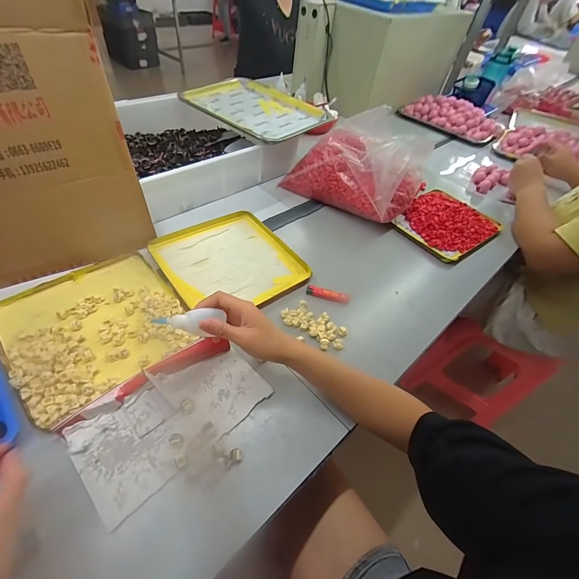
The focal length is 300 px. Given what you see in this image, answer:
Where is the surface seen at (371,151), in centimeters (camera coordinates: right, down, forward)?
(16.2, -27.4, 63.4)

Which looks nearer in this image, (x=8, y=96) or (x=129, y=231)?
(x=8, y=96)

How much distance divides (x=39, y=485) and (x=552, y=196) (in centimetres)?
135.8

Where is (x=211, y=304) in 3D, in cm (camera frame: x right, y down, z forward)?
(-9.9, 1.9, 36.5)

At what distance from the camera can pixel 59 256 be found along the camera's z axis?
1.645ft

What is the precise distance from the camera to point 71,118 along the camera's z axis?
43.1 centimetres

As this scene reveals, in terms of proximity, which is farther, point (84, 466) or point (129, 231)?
point (129, 231)

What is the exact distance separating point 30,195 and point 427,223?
2.500 ft

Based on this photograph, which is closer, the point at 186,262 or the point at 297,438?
the point at 297,438

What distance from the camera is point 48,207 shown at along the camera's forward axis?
18.14 inches

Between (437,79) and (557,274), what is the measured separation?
1100 millimetres

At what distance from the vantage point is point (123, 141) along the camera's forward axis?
48.8 cm

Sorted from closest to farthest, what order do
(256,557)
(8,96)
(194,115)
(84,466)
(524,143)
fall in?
(84,466) → (8,96) → (256,557) → (194,115) → (524,143)

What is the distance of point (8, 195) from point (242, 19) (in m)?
1.384

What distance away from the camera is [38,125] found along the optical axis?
410mm

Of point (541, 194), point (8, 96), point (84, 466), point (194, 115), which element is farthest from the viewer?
point (194, 115)

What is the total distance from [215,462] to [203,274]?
1.063 ft

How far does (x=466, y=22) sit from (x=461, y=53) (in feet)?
0.284

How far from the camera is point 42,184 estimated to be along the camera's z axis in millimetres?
443

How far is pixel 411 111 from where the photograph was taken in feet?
3.846

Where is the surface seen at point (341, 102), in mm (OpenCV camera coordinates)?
(176, -649, 1112)

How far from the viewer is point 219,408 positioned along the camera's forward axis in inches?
15.23

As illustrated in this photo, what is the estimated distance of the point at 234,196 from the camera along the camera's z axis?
77.7 cm
